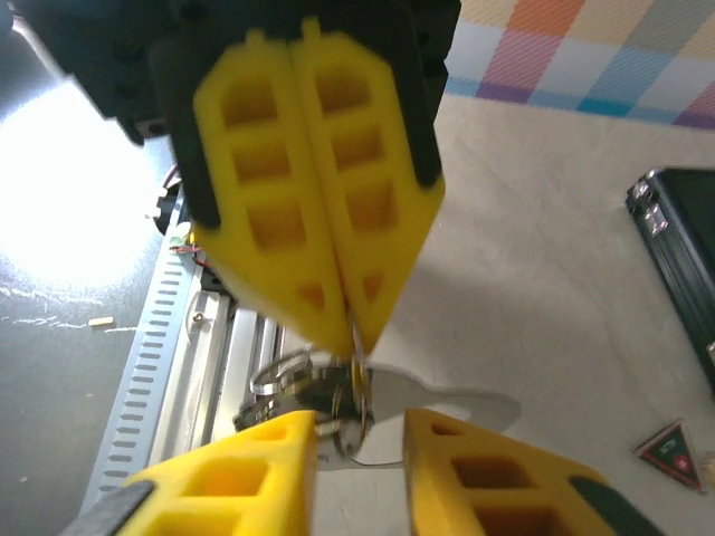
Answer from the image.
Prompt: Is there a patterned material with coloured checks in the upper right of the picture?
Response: Yes, there is.

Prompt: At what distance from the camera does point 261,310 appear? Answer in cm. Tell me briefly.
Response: Close to 9.2 cm.

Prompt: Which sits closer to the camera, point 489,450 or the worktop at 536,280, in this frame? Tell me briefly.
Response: Point 489,450, I think.

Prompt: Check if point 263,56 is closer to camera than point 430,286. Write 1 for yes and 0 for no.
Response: 1

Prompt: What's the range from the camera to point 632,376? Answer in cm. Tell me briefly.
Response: Around 45.6 cm.

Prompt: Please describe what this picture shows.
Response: Two yellow grippers are positioned close together above a pale surface, with the upper one holding a shiny metallic item near a metal rail, a black case and a small triangular object.

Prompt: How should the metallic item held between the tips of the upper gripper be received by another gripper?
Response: It should be grasped gently and held securely before the upper gripper lets go.

